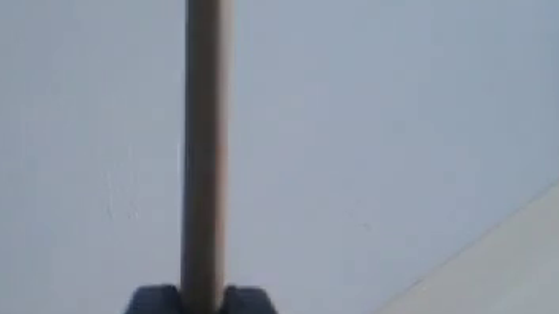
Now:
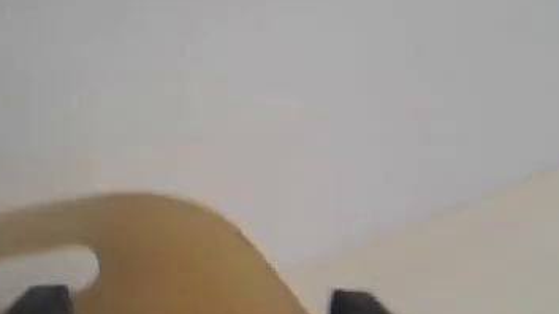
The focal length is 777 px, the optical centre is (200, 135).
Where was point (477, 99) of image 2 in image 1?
[410, 177]
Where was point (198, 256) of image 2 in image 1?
out of view
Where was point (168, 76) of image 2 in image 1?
[104, 232]
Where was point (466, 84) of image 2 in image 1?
[396, 167]
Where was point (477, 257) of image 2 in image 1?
out of view
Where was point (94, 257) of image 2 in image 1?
out of view
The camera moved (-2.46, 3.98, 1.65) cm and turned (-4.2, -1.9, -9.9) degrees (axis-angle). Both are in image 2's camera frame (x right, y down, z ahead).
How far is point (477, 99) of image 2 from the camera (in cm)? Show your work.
Match in image 1: (410, 177)
Lens distortion: small
Without the rotation = (410, 177) rotated by (4.2, 1.9, 9.9) degrees = (432, 158)
Shift in y = 158 - 99 = 59 px
Pixels from centre = 158 - 135 = 23 px
Depth = (focal length × move down - pixels from centre × move ahead) / shift = (777 × 3.98 - 23 × 1.65) / 59 = (3092.46 - 37.95) / 59 = 3054.51 / 59 = 51.8 cm
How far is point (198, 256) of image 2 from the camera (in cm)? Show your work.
Match in image 1: out of view, so can't triangulate
Estimated depth ≈ 32.4 cm
